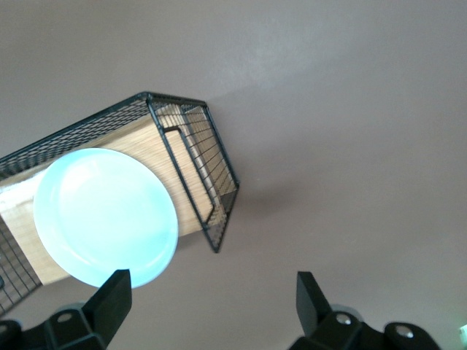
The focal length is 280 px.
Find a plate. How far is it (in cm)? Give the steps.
Pixel: (106, 215)
Edges: (33, 216), (176, 218)
Size in the image = √((176 − 33)² + (218 − 216)²) = 143 px
True size ≈ 18.2 cm
Distance from the camera = focal length × true size / size in the image = 280 × 18.2 / 143 = 35.6 cm
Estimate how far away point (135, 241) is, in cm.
36.1
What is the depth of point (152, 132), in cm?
33.0
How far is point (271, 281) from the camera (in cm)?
54.1
